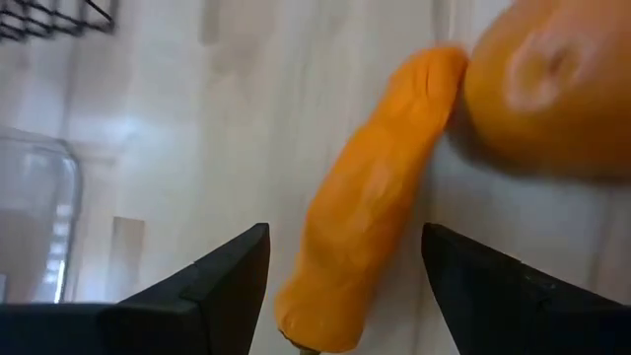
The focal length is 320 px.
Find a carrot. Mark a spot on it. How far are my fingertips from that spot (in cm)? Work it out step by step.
Where the fingertips would meet: at (347, 236), depth: about 11.0 cm
Carrot: at (370, 211), depth: about 10.3 cm
Forward = object depth - fingertip depth = 10.3 - 11.0 = -0.7 cm
Right of the fingertips: about 0.7 cm
Down from the fingertips: about -0.9 cm
Distance = sqrt(forward^2 + right^2 + down^2) = sqrt((-0.7)^2 + 0.7^2 + (-0.9)^2) = 1.3 cm
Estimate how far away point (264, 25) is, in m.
0.156
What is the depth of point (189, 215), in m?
0.163
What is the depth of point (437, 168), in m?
0.129
